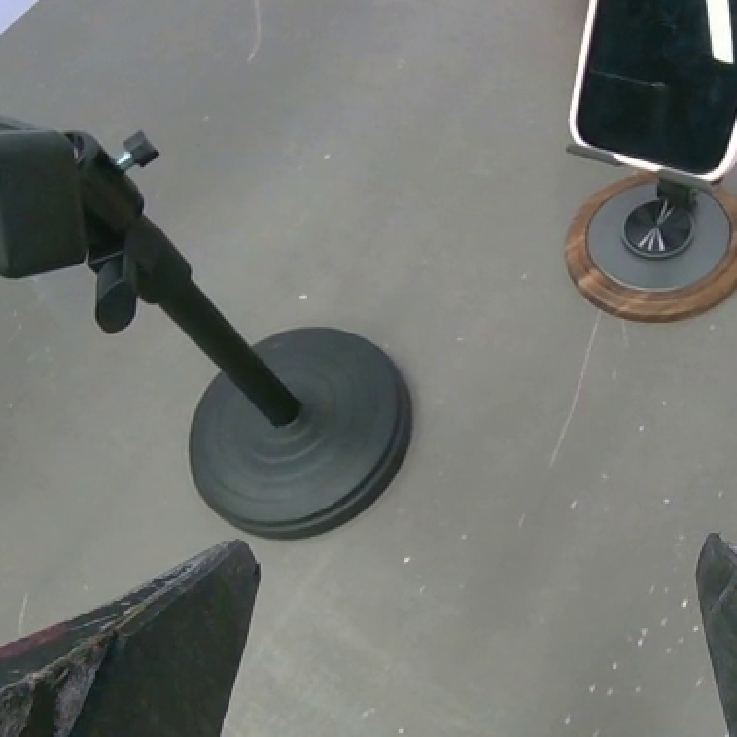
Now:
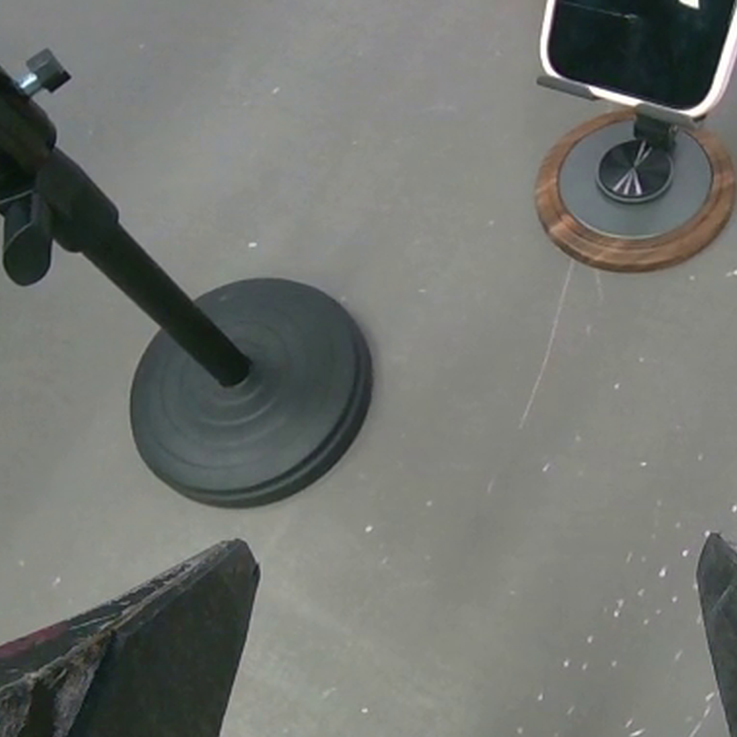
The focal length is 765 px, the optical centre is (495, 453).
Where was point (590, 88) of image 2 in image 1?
[615, 155]
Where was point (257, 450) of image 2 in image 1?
[305, 485]
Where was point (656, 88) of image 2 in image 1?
[676, 154]
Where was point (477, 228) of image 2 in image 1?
[511, 281]
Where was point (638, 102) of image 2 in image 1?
[660, 167]
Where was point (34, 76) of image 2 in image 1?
[128, 154]
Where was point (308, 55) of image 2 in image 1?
[356, 124]
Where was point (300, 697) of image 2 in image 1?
[340, 717]
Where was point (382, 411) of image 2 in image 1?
[420, 450]
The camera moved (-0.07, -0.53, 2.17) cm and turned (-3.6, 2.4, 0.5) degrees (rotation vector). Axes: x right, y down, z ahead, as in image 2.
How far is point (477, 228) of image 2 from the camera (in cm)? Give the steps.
Match in image 1: (511, 281)
Lens distortion: small
With the camera's turn undone = (511, 281) rotated by (3.6, -2.4, -0.5) degrees = (477, 230)
Parallax in y = 230 - 228 = 2 px, too small to triangulate
Depth ≈ 37.2 cm
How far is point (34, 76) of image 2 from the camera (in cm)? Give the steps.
Match in image 1: (128, 154)
Lens distortion: too large to triangulate
Depth ≈ 20.9 cm
